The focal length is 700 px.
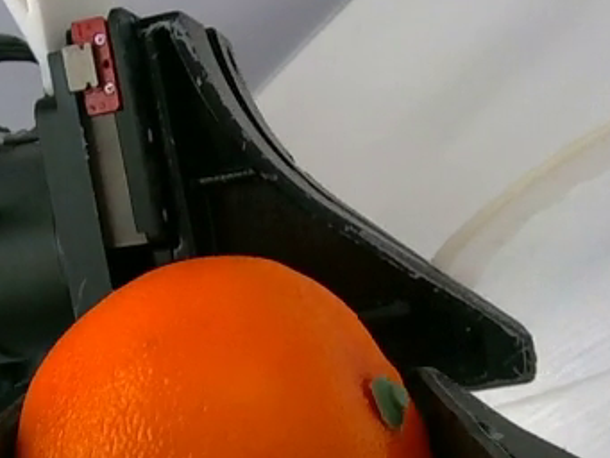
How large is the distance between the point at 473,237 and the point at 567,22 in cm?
14.3

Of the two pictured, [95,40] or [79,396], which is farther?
[95,40]

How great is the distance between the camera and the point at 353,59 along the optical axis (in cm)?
54.9

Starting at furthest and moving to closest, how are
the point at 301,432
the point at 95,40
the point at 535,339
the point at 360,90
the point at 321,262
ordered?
the point at 360,90 > the point at 535,339 > the point at 321,262 > the point at 95,40 > the point at 301,432

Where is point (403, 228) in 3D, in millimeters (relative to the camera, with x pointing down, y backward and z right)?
(0, -441, 60)

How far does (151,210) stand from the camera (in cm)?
14.9

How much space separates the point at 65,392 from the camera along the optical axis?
0.096 metres

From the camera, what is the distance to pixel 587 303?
346 mm

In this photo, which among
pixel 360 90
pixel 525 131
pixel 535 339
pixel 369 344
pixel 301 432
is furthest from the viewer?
pixel 360 90

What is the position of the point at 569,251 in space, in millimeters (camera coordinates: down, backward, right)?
(12, -365, 134)

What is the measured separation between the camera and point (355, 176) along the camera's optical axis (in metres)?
0.490

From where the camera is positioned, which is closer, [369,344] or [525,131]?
[369,344]

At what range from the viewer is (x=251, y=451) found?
0.089 metres

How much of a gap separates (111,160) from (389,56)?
15.92 inches

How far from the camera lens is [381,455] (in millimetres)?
97

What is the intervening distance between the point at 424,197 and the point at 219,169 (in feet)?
0.964

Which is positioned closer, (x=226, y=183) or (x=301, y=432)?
(x=301, y=432)

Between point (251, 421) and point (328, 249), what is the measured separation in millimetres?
81

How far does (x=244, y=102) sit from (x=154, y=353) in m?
0.090

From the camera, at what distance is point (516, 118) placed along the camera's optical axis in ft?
1.396

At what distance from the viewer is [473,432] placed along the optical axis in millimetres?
106

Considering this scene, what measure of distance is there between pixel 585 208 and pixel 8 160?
29.2 cm

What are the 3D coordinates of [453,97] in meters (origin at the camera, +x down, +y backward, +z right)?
(-0.083, -0.464, 0.094)
